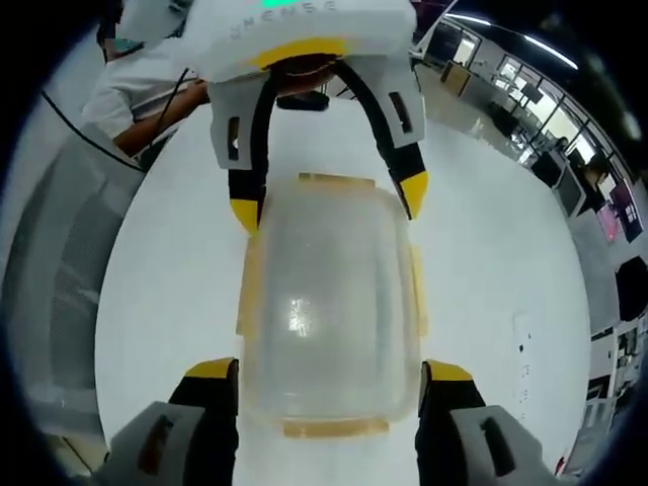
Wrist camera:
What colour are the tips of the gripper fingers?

Yellow

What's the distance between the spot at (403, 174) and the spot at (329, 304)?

104 millimeters

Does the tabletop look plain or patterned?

Plain

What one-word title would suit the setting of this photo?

Office

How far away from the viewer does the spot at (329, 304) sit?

155 millimeters

